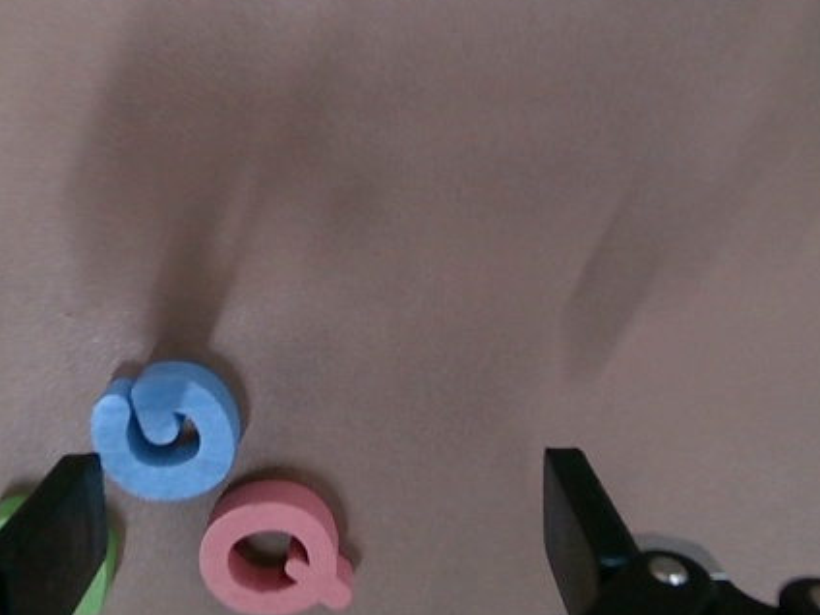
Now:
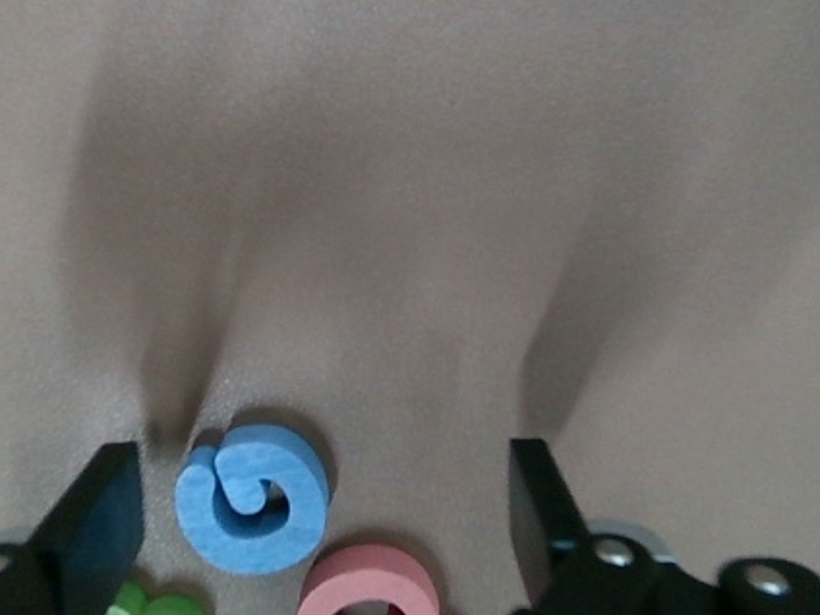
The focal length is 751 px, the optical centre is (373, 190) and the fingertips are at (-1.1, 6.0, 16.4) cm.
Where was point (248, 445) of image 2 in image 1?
[164, 380]
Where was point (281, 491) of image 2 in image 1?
[193, 425]
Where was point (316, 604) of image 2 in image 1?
[221, 531]
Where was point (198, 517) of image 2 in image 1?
[112, 444]
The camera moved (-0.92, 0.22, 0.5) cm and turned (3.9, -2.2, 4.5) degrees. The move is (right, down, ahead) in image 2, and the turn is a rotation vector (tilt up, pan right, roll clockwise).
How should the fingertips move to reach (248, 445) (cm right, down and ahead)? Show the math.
Same point in image 1: (164, 380)
Lens distortion: small
Without the rotation = (164, 380) rotated by (-3.9, 2.2, -4.5) degrees = (208, 448)
Shift in x = 208 − 248 = -40 px
Pixels from centre = 208 − 373 = -165 px
Depth = (focal length × move right − pixels from centre × move ahead) / shift = (751 × (-0.92) − (-165) × 0.5) / (-40) = (-690.92 − (-82.5)) / (-40) = -608.42 / (-40) = 15.2 cm
Right of the camera = (x − centre x) × depth / focal length = (248 − 373) × 15.2 / 751 = -2.5 cm
Down from the camera = (y − centre y) × depth / focal length = (445 − 190) × 15.2 / 751 = 5.2 cm
Offset = (right, down, depth) − fingertips = (-2.5, 5.2, 15.2) − (-1.1, 6.0, 16.4) = (-1.4, -0.8, -1.2) cm
If I closed now, would that point be between the fingertips? yes
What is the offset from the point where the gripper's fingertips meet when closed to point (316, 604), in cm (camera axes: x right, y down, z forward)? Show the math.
Same point in image 1: (221, 531)
Lens distortion: small
Without the rotation = (221, 531) rotated by (-3.9, 2.2, -4.5) degrees = (276, 602)
Shift in x = 276 − 316 = -40 px
Pixels from centre = 276 − 373 = -97 px
Depth = (focal length × move right − pixels from centre × move ahead) / shift = (751 × (-0.92) − (-97) × 0.5) / (-40) = (-690.92 − (-48.5)) / (-40) = -642.42 / (-40) = 16.1 cm
Right of the camera = (x − centre x) × depth / focal length = (316 − 373) × 16.1 / 751 = -1.2 cm
Down from the camera = (y − centre y) × depth / focal length = (604 − 190) × 16.1 / 751 = 8.9 cm
Offset = (right, down, depth) − fingertips = (-1.2, 8.9, 16.1) − (-1.1, 6.0, 16.4) = (-0.1, 2.9, -0.3) cm
If I closed now, would that point be between the fingertips? no
